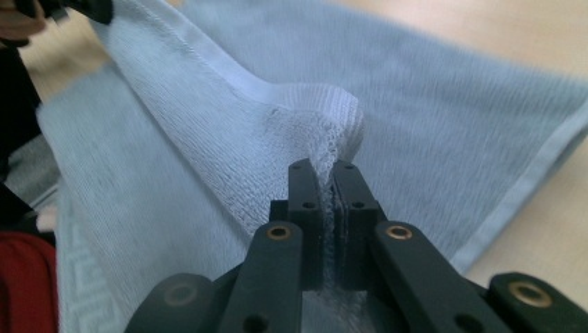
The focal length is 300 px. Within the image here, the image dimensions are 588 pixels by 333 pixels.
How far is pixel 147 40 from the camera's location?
0.813 feet

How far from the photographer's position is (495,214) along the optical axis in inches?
5.58

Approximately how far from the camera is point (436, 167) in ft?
0.551

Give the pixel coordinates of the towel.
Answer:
(208, 160)

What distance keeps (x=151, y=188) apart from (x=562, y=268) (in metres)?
0.230

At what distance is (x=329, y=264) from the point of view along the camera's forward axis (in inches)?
3.47

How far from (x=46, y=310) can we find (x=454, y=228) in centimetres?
26.2

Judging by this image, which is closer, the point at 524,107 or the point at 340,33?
the point at 524,107

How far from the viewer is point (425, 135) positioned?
0.180m

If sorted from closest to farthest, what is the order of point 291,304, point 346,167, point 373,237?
point 291,304 → point 373,237 → point 346,167

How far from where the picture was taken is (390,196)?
16.7 cm

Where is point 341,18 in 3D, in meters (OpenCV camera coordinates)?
(0.039, -0.120, 0.245)

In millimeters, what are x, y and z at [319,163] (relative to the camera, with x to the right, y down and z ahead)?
(10, -1, 114)

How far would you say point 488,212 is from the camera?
14.4 centimetres

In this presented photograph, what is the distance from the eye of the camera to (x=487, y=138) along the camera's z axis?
0.552 ft

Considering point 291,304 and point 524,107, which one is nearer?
point 291,304

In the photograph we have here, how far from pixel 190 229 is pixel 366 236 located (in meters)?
0.133

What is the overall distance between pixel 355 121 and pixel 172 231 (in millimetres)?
128
